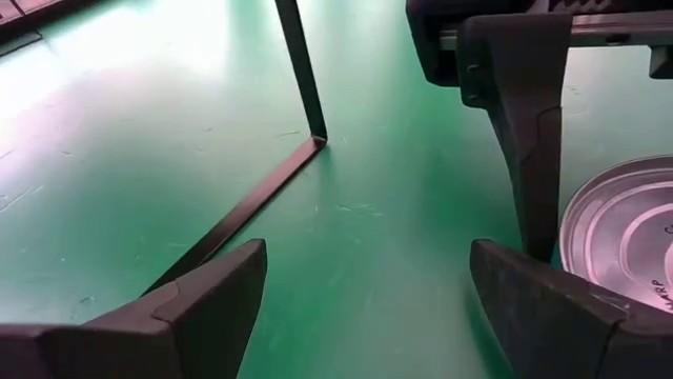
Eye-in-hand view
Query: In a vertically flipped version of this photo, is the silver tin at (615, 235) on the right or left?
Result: Right
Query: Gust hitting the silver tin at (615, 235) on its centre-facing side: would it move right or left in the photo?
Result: Right
